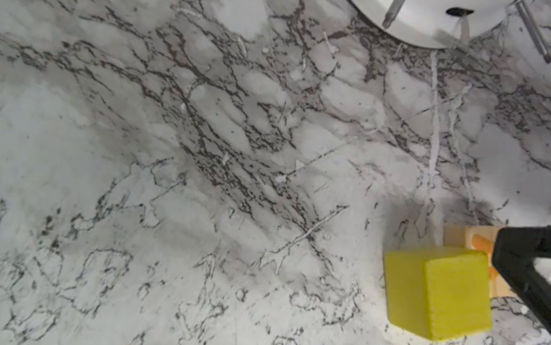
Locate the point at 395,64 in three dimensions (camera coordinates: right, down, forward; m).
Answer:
(0.056, -0.047, 0.206)

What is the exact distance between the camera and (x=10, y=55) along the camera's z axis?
5.98 inches

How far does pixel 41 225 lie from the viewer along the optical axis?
0.497 ft

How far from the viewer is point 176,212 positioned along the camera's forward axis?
168 millimetres

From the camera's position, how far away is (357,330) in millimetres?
190

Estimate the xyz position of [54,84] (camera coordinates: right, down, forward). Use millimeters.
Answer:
(-79, -29, 156)

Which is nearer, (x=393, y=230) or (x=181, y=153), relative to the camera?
(x=181, y=153)

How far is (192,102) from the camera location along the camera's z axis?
173mm

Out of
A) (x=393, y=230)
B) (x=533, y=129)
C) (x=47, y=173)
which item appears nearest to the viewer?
(x=47, y=173)

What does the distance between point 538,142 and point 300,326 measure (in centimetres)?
15.7

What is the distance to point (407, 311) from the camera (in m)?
0.182

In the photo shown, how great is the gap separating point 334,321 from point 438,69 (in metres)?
0.122

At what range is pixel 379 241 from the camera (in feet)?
0.646

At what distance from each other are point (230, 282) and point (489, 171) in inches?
5.48

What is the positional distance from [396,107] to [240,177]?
8.1 centimetres

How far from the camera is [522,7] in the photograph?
192mm

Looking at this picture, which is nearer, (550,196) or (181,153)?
(181,153)

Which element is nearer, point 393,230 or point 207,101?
point 207,101

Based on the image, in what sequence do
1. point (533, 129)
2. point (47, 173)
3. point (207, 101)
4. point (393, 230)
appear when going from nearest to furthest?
point (47, 173)
point (207, 101)
point (393, 230)
point (533, 129)

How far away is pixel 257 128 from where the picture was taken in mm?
181

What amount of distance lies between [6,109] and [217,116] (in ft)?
0.245

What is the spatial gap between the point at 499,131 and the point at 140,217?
17.8 centimetres

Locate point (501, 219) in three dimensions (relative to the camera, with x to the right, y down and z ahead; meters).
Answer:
(0.113, 0.022, 0.222)
